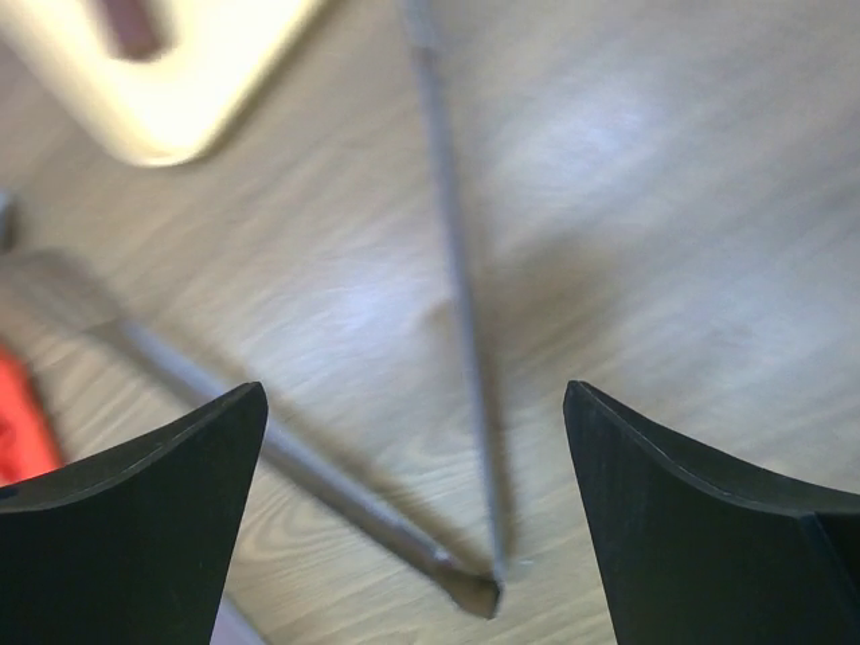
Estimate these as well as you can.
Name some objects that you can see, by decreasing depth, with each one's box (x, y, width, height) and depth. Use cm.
1. red object: [0, 347, 63, 138], 28.0 cm
2. gray metal spatula: [0, 250, 500, 368], 26.8 cm
3. white cutting board: [0, 0, 325, 165], 23.2 cm
4. thin gray metal rod: [400, 0, 107, 582], 20.5 cm

